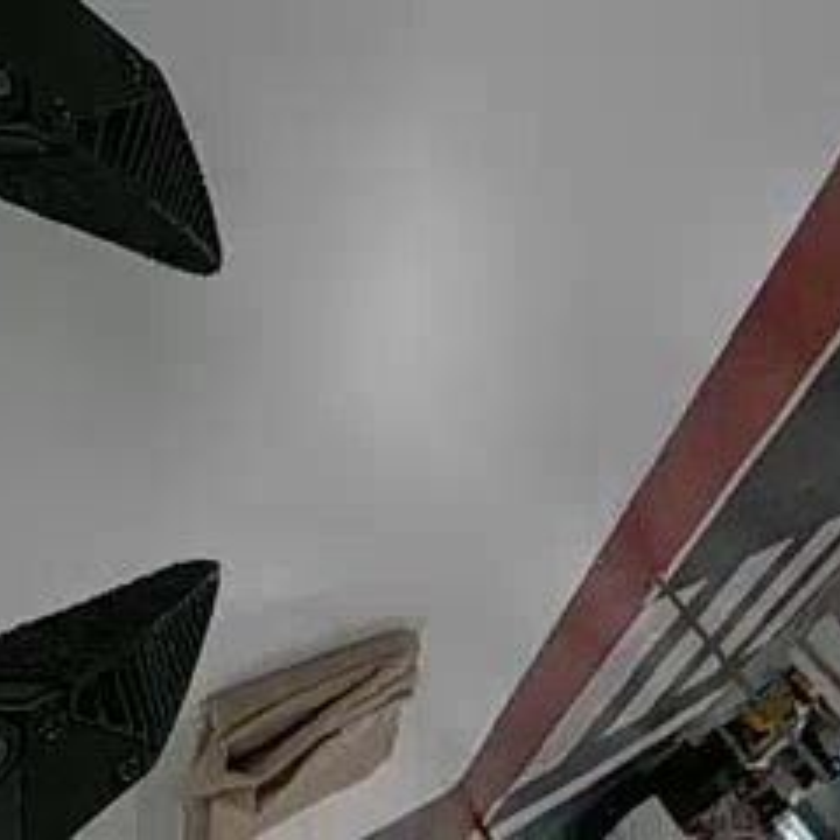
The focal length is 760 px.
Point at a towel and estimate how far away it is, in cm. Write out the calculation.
Location: (316, 719)
Opposite edges: (191, 782), (406, 697)
Apparent size = sqrt((406 - 191)^2 + (782 - 697)^2) = 231 px
Real size: about 17.4 cm
Distance = focal length * real size / apparent size = 760 * 17.4 / 231 = 57.2 cm
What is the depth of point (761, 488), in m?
3.712
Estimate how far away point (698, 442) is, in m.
2.924
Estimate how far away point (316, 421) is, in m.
0.399
